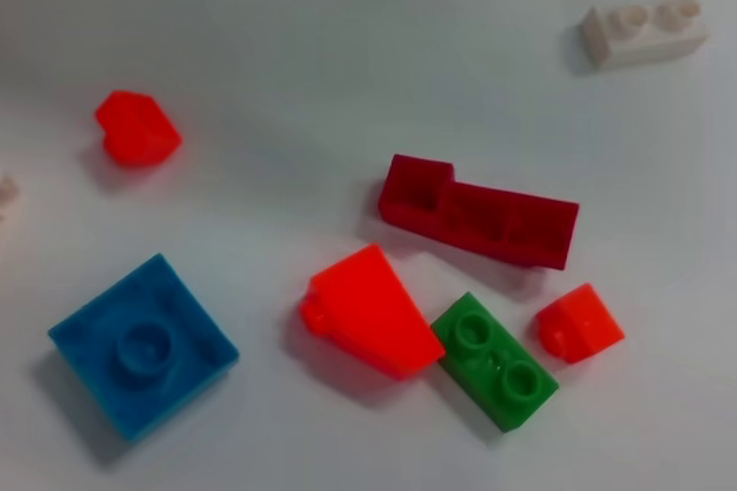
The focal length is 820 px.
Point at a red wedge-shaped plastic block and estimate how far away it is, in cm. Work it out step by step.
Position in the image: (357, 304)
Opposite edges: (331, 267), (401, 378)
Apparent size = sqrt((401 - 331)^2 + (378 - 267)^2) = 131 px
Real size ≈ 3.1 cm
Distance = focal length * real size / apparent size = 820 * 3.1 / 131 = 19.4 cm
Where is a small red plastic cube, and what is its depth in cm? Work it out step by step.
Position in the image: (141, 135)
Opposite edges: (109, 97), (157, 162)
Apparent size = sqrt((157 - 109)^2 + (162 - 97)^2) = 81 px
Real size ≈ 2.0 cm
Distance = focal length * real size / apparent size = 820 * 2.0 / 81 = 20.2 cm
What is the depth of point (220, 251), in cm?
21.3
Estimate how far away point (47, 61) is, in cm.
22.5
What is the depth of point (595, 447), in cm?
20.5
